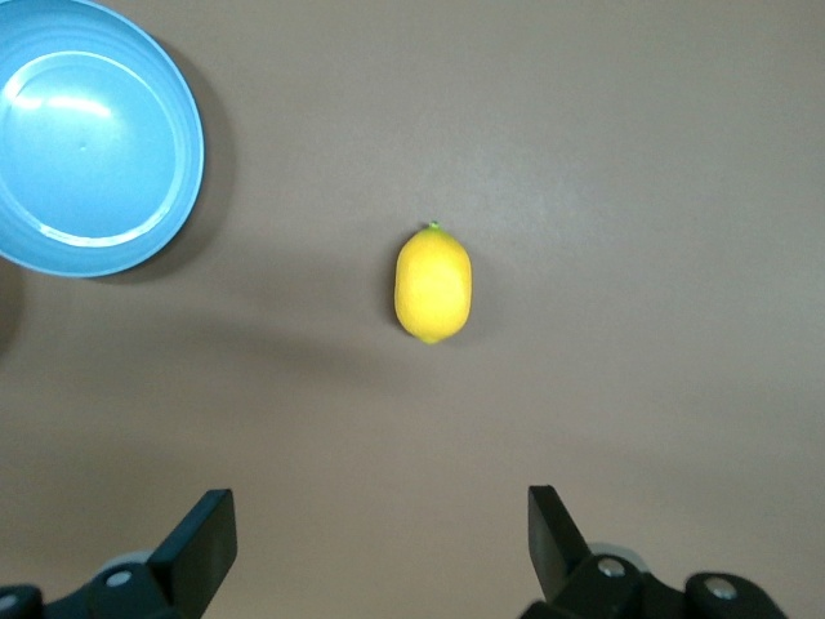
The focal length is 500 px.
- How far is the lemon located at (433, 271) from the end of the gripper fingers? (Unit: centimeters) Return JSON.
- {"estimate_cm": 21.8}
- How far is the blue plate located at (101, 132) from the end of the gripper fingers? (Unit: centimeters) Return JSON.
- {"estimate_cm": 37.4}
